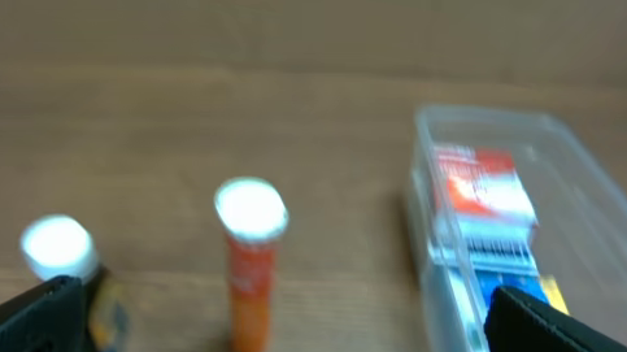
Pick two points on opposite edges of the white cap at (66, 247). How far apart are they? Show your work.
True size ≈ 3.8 cm
Opposite edges: (21, 247), (94, 247)
Apparent size = 94 - 21 = 73 px
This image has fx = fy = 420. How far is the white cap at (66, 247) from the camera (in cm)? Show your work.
Distance = focal length × true size / apparent size = 420 × 3.8 / 73 = 21.9 cm
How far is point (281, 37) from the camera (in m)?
0.620
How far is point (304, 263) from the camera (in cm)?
36.0
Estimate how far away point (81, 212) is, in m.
0.391
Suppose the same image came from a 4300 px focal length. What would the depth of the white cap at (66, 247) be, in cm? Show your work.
Distance = focal length × true size / apparent size = 4300 × 3.8 / 73 = 223.8 cm
